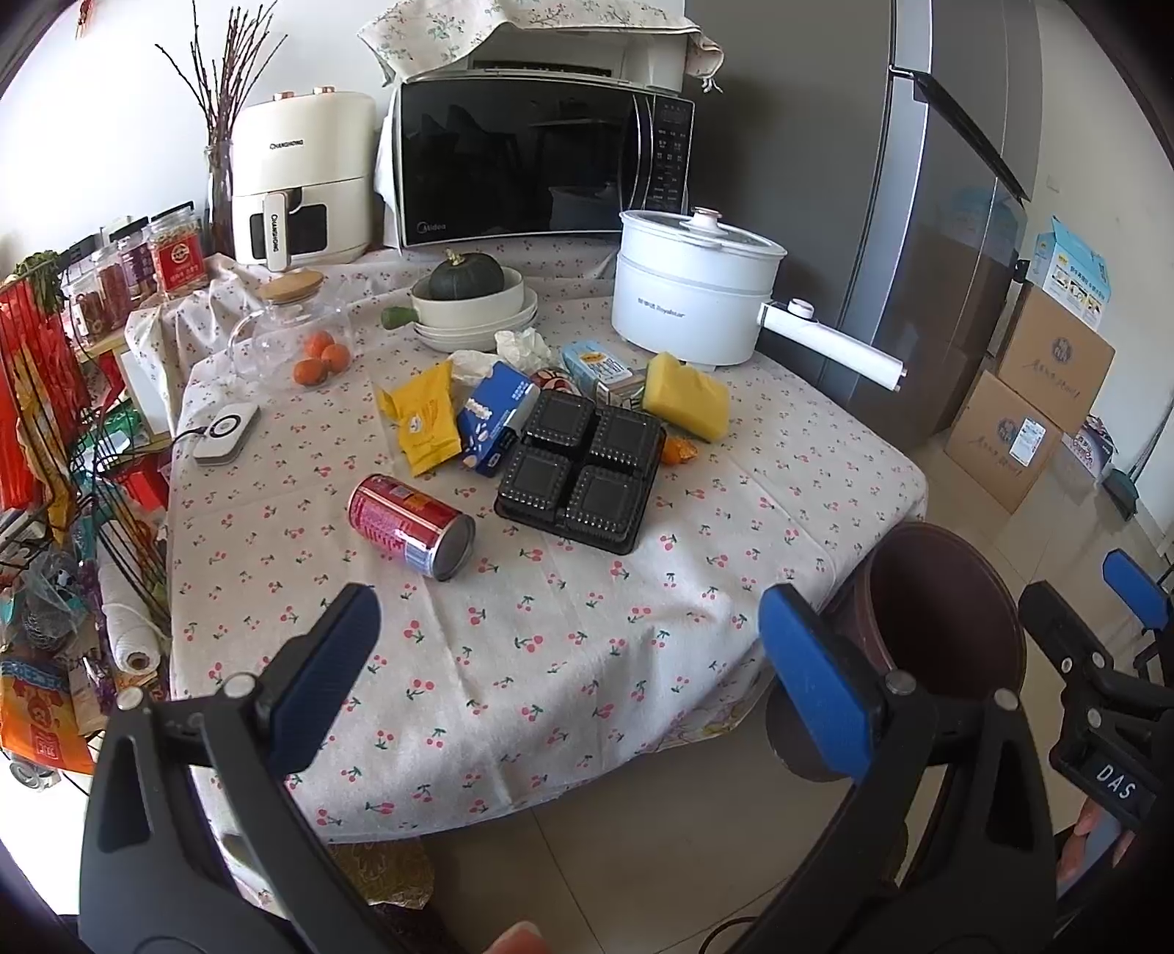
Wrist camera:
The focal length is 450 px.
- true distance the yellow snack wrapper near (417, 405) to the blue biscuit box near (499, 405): 0.102m
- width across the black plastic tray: 0.109m
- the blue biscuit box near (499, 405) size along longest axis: 0.091m
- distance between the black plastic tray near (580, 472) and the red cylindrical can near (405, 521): 0.137m
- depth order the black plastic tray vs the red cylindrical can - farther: the black plastic tray
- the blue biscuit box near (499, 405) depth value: 0.382m
